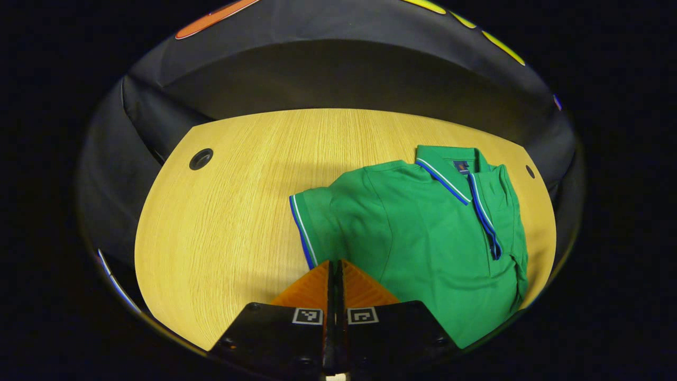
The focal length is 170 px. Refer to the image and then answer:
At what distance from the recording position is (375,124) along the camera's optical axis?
26.6 centimetres

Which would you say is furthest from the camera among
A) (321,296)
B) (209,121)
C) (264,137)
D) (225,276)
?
(209,121)

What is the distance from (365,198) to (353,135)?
126mm

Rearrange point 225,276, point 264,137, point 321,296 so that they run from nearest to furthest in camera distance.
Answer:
point 321,296 → point 225,276 → point 264,137

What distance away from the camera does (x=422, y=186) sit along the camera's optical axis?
0.663 ft

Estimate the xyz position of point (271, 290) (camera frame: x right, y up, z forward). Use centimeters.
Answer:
(-6.9, -11.3, 13.9)

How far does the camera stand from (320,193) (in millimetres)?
194

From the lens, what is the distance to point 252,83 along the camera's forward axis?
217mm

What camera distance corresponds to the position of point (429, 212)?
18.6cm

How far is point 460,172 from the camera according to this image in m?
0.217

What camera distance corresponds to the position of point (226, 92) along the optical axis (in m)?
0.222

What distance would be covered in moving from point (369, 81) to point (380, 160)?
0.169 meters

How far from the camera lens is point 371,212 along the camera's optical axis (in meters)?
0.181

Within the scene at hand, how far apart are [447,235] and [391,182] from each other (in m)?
0.105

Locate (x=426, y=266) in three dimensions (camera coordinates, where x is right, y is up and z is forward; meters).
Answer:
(0.099, -0.091, 0.154)

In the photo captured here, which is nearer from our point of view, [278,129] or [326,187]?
[326,187]

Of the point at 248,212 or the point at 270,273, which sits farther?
the point at 248,212

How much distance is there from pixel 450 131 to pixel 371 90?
0.621ft

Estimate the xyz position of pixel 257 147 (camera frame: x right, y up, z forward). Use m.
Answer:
(-0.127, 0.085, 0.237)

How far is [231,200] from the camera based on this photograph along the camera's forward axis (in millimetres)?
190

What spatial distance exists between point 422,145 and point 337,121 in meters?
0.150

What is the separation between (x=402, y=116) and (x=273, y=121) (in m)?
0.248

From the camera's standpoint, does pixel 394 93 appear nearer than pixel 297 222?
No
